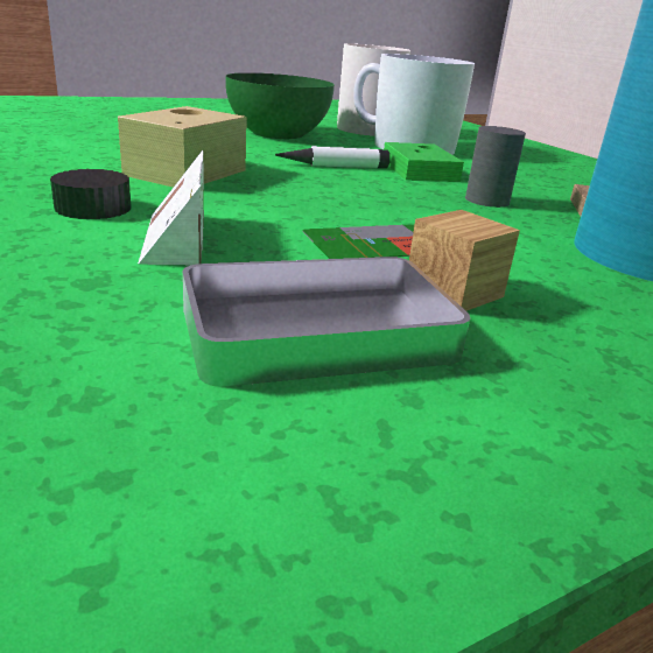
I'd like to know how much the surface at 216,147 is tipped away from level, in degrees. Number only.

90

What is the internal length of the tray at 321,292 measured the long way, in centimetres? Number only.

11

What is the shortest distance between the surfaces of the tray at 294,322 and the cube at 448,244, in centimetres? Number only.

1

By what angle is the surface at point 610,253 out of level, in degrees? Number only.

90

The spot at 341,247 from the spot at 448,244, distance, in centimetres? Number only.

9

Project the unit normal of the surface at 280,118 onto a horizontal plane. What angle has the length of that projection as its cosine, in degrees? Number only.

30

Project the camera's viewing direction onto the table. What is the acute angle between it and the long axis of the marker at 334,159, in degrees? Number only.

76

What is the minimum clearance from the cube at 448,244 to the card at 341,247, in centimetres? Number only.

3

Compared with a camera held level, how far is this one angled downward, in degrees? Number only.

28

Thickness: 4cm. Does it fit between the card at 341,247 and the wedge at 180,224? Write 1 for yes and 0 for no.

1

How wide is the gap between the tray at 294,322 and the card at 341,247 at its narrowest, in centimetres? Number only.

4

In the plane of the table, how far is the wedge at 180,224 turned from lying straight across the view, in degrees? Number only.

81

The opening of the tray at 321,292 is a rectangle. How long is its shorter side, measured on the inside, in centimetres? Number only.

7

